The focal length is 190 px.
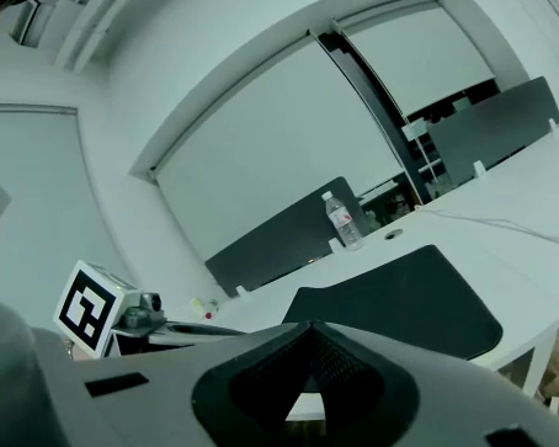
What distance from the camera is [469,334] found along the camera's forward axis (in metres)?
0.132

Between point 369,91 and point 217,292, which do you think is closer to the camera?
point 369,91

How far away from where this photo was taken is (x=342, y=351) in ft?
0.227

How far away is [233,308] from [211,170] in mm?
726

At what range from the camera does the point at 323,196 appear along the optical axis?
0.622 m

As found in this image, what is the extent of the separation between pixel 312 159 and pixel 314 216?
307 millimetres

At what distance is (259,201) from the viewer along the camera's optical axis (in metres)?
0.964

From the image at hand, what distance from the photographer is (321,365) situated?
87 millimetres

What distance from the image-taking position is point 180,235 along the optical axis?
3.914ft

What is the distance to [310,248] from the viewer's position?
2.429 ft

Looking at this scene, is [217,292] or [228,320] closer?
[228,320]

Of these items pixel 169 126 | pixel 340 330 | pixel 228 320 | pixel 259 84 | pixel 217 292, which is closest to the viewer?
pixel 340 330

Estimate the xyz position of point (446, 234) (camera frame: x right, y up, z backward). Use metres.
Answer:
(0.396, -0.025, -0.336)

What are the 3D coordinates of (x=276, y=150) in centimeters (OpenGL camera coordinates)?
(-2.2, 35.4, -88.3)

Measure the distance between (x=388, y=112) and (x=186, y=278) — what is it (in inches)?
56.60

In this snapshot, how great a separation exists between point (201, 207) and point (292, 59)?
93.6cm

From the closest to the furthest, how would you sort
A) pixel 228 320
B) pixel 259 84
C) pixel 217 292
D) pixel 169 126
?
pixel 228 320 < pixel 259 84 < pixel 169 126 < pixel 217 292

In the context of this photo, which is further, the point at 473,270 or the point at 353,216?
the point at 353,216

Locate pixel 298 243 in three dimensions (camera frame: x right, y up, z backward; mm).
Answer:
(76, -81, -751)

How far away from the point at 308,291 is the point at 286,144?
0.670m

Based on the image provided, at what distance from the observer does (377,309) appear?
0.962 feet

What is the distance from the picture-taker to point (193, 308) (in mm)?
955

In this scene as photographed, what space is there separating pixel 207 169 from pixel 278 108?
504 mm
